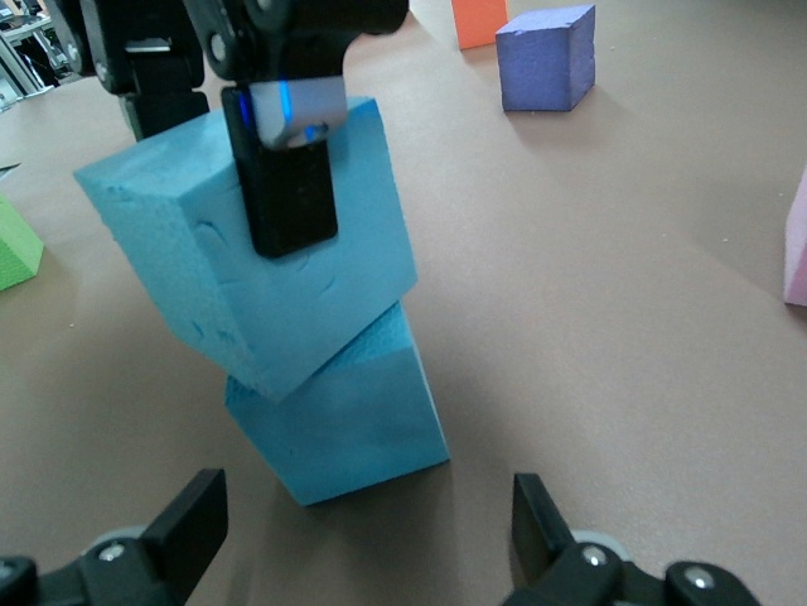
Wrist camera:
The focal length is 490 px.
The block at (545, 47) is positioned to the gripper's right.
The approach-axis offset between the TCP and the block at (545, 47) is 22.5 centimetres.
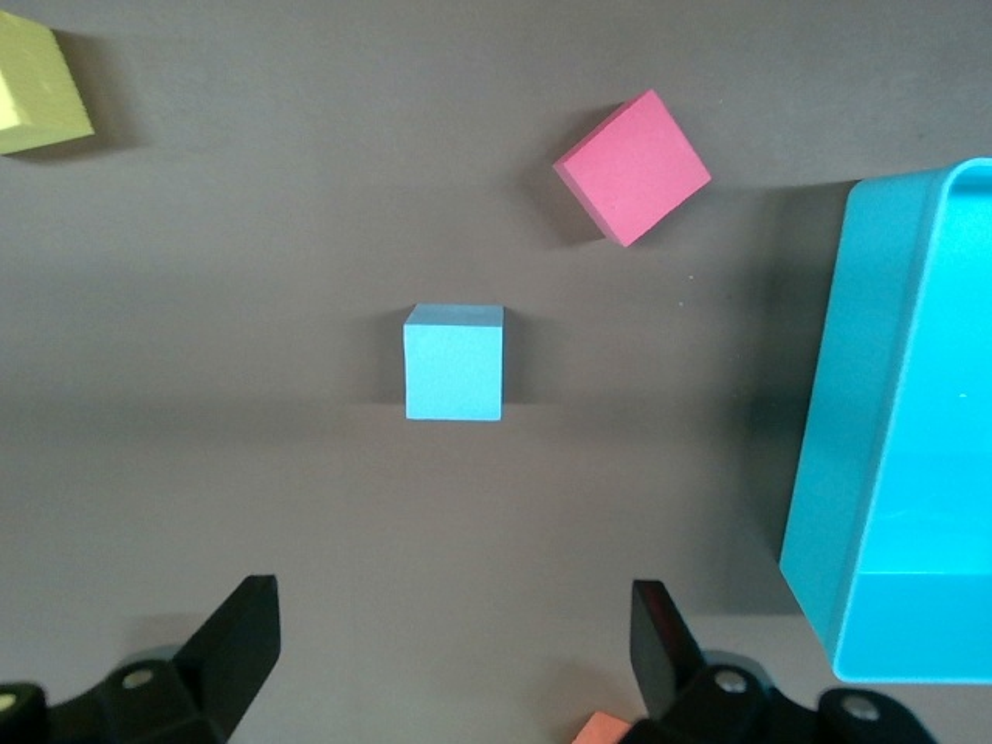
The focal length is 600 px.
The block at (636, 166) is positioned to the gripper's right.
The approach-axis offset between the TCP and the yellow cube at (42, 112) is 18.5 centimetres.
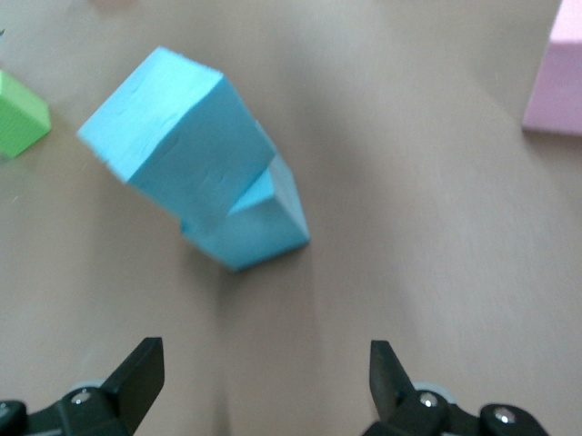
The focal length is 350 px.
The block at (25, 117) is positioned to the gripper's left.
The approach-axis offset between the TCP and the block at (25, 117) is 26.2 centimetres.
